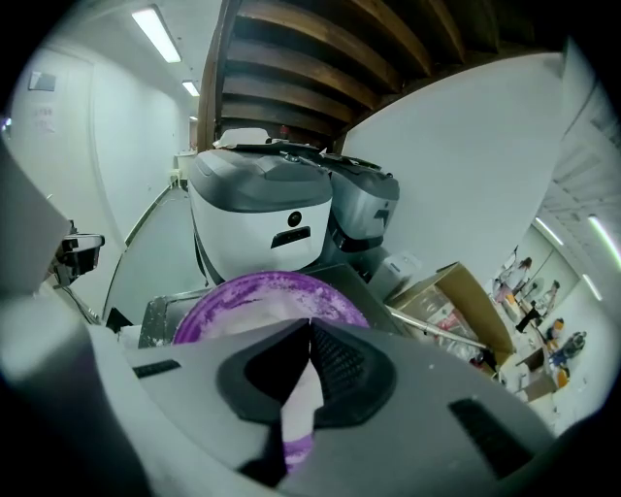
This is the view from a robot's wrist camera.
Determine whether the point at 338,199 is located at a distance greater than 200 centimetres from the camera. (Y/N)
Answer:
N
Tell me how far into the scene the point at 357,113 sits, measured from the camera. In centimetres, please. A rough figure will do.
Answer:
Somewhere near 106 centimetres.
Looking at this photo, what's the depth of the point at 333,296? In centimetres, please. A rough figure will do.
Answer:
The point at 333,296 sits about 15 centimetres away.
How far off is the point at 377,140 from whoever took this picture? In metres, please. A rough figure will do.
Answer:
I'd estimate 1.02 metres.
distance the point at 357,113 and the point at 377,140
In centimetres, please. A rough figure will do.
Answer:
That's roughly 38 centimetres.
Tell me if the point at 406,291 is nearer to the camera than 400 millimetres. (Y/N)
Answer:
N
